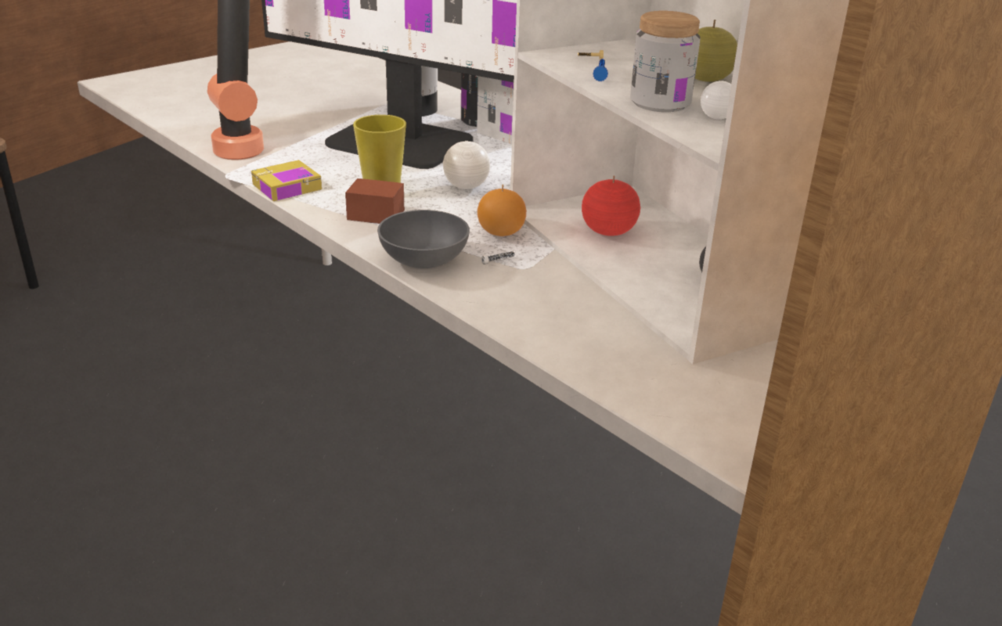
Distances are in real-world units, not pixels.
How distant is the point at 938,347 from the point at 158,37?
357.3 centimetres

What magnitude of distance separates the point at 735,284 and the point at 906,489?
37.8cm

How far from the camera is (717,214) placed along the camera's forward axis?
1008 mm

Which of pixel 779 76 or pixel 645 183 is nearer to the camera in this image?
pixel 779 76

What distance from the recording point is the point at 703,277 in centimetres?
105.2

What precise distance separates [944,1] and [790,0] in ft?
0.682

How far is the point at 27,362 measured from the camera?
2.542m

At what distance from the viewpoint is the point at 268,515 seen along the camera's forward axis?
2075 millimetres

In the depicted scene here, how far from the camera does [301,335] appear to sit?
2.695 metres

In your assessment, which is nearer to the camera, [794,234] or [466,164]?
[794,234]

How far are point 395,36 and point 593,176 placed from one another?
0.410 m

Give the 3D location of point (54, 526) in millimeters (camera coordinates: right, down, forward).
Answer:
(-944, 451, 2028)

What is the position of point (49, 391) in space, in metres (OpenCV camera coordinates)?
(-1.145, 0.200, 2.435)

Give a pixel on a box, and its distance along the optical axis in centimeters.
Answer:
[286,180], 146.2 centimeters

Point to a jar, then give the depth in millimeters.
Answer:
(665,61), 1084 millimeters

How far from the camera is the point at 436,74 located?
1.784 m

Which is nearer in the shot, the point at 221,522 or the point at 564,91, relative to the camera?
the point at 564,91

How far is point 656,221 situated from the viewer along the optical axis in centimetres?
141.5

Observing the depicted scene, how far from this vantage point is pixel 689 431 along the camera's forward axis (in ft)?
3.276
